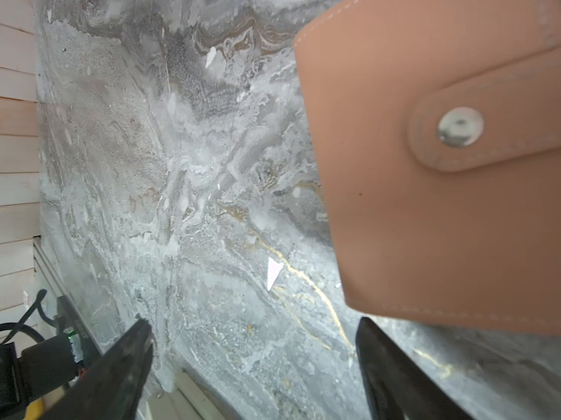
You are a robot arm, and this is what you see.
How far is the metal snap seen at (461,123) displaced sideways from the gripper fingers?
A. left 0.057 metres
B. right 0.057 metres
B. right 0.057 metres
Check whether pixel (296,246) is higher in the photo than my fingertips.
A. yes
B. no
A. yes
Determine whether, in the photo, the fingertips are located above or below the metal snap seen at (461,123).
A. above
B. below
B. below
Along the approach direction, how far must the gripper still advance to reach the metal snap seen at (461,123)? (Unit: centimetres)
0.9 centimetres
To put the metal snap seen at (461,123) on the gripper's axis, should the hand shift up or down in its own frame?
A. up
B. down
A. up
